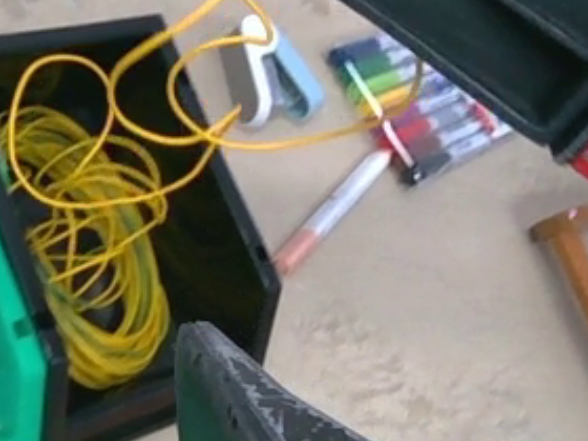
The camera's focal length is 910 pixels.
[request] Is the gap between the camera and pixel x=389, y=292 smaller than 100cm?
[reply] Yes
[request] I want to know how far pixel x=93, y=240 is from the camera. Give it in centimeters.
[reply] 43.7cm
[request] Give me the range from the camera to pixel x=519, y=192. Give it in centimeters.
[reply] 66.1cm
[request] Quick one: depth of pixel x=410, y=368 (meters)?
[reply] 0.544m
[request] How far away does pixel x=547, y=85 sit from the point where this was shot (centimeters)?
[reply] 25.3cm
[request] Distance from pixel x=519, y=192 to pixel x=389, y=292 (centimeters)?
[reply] 15.3cm
